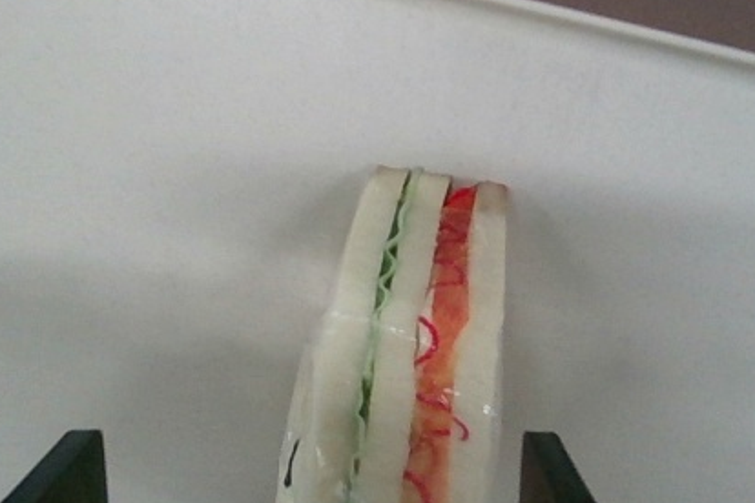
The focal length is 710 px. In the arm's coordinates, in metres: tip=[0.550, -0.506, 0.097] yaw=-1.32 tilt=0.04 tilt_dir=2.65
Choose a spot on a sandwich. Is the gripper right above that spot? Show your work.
Sandwich: pixel (394, 407)
Going straight down, the gripper lands at: (320, 432)
Error right in the image ≈ 0.017 m
Error up in the image ≈ 0.006 m
Image right, in the arm's axes = (cos(yaw), sin(yaw)) = (cos(-1.32), sin(-1.32)) = (0.248, -0.969)
Image up, in the arm's axes = (-sin(yaw), cos(yaw)) = (0.969, 0.248)
Move = error right × image right + error up × image up = 0.017 × (0.248, -0.969) + 0.006 × (0.969, 0.248) = (0.010, -0.015) m
Goal = tip + move = (0.550, -0.506) + (0.010, -0.015) = (0.560, -0.521) m
Length of the move = √(0.010² + (-0.015)²) = 0.018 m
Lined up (within 0.02 m)? 0.018 < 0.02, so yes
